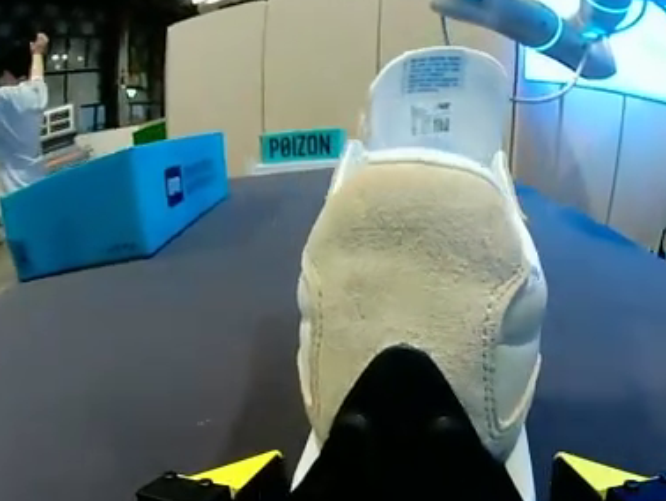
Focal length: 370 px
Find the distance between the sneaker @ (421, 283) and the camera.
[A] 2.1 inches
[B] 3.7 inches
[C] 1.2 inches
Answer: B
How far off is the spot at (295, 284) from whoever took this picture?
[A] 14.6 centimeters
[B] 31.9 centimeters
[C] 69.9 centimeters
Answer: B
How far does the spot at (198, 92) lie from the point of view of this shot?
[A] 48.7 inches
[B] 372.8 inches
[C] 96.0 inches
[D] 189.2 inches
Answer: C
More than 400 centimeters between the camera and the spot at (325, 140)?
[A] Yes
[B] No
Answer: B
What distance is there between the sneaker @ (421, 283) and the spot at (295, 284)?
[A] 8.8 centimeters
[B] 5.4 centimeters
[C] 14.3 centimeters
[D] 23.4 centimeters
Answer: D
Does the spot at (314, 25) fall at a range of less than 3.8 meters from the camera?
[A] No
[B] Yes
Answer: B
